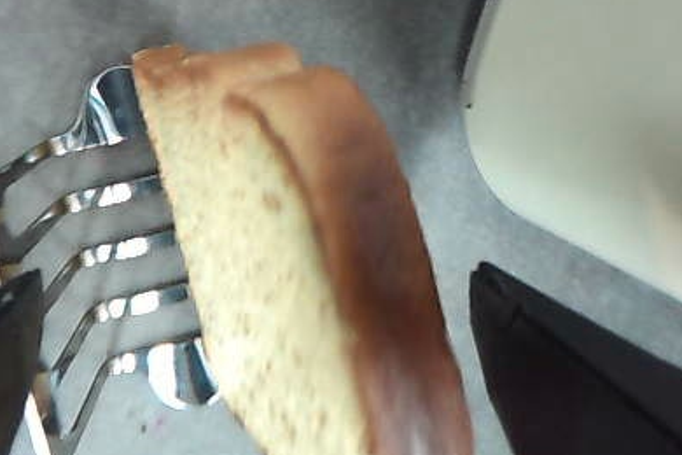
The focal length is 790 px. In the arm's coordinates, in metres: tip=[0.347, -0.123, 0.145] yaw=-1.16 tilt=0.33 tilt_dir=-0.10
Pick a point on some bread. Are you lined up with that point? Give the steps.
Bread: at (299, 231)
Where the gripper would land: (229, 243)
Offset right in the picture ≈ 0.007 m
Offset up in the picture ≈ 0.010 m
Picture right, in the arm's axes = (cos(yaw), sin(yaw)) = (cos(-1.16), sin(-1.16)) = (0.399, -0.917)
Picture up, in the arm's axes = (-sin(yaw), cos(yaw)) = (0.917, 0.399)
Move = offset right * picture right + offset up * picture up = 0.007 * (0.399, -0.917) + 0.010 * (0.917, 0.399) = (0.012, -0.002) m
Goal = tip + move = (0.347, -0.123) + (0.012, -0.002) = (0.359, -0.125) m
Distance to move = sqrt(0.012^2 + (-0.002)^2) = 0.012 m
Lined up (within 0.02 m)? 0.012 < 0.02, so yes
